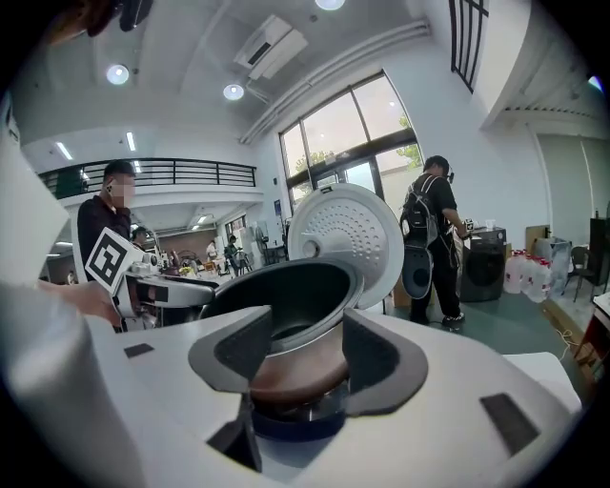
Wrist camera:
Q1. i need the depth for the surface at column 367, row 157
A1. 2.72 meters or so.

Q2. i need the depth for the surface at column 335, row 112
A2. 2.95 meters or so.

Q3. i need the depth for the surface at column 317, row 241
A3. 0.33 meters or so.

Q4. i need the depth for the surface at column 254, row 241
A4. 4.89 meters or so.

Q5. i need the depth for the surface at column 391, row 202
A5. 2.61 meters or so.

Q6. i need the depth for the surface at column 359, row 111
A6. 2.55 meters or so.

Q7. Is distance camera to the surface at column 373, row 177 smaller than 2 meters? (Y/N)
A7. N

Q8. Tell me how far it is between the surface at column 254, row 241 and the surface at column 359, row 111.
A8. It comes to 4.87 meters.

